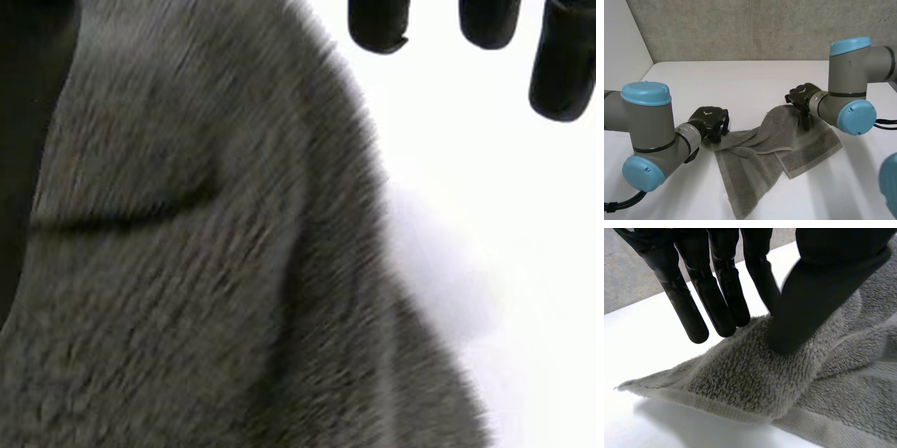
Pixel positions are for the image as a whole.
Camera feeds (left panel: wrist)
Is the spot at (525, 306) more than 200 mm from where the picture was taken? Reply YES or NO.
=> YES
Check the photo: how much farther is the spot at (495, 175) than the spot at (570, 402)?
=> 76 mm farther.
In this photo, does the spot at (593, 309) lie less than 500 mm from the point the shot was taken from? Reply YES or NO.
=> YES
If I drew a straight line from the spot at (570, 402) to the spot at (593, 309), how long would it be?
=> About 67 mm, straight-line.
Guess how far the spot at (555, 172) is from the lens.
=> 408 mm, roughly.
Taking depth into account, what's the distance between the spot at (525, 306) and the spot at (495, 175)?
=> Just about 82 mm.
